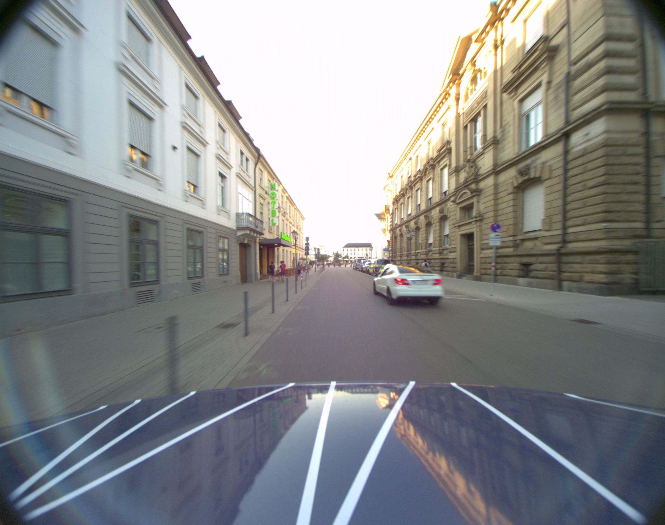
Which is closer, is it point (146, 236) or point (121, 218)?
point (121, 218)

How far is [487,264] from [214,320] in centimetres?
1672

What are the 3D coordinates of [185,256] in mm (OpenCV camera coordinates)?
(-6794, -384, 10686)

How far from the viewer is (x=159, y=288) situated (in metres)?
9.08

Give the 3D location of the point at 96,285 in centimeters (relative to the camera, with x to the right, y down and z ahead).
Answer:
(-679, 58, 666)

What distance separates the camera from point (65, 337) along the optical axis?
5.35 m

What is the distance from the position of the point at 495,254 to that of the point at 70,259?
19497 millimetres

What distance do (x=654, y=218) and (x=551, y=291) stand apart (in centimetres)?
431

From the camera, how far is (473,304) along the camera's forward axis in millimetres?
8852

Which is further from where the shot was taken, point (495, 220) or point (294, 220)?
point (294, 220)

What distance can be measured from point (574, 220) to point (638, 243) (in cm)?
206

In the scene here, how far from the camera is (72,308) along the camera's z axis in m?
6.04

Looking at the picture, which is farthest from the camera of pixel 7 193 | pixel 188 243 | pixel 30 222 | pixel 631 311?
pixel 188 243

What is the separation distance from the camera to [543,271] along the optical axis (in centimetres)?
1173

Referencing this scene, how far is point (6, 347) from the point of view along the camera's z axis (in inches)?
185

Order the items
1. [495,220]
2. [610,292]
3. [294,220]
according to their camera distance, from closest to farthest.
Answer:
[610,292] < [495,220] < [294,220]

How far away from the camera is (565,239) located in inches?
419

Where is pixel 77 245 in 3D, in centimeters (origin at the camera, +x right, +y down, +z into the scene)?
(-680, -53, 618)

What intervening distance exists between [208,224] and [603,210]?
694 inches

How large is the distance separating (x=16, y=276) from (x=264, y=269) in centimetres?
1800

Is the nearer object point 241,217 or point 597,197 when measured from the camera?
point 597,197

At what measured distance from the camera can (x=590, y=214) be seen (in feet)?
31.3

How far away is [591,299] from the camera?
9238 millimetres
